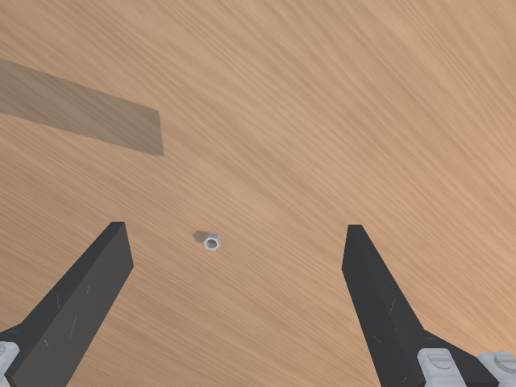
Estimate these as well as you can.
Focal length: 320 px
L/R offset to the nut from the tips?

left: 2.2 cm

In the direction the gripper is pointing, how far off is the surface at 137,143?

around 6.6 cm

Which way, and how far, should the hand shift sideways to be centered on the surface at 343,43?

right: 5.0 cm

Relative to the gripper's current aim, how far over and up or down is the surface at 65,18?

left: 8.6 cm; up: 8.7 cm

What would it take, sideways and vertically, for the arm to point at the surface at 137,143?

left: 6.1 cm; up: 2.4 cm

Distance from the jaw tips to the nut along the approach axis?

around 6.3 cm

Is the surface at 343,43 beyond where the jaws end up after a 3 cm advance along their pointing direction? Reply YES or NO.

YES

